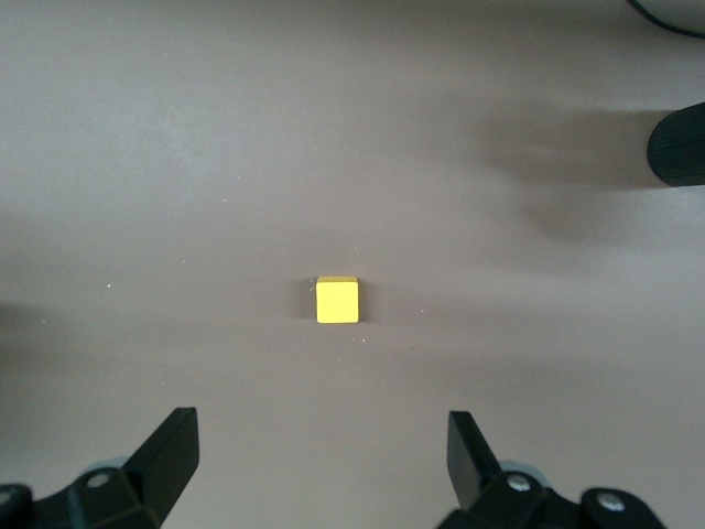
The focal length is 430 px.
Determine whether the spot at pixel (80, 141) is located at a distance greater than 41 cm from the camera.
Yes
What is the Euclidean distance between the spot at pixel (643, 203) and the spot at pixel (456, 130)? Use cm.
26.2 cm
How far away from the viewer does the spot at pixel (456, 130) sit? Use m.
0.532 m
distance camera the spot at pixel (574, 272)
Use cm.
55.9 cm
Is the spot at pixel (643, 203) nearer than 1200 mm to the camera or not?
Yes
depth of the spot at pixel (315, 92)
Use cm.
52.5 cm
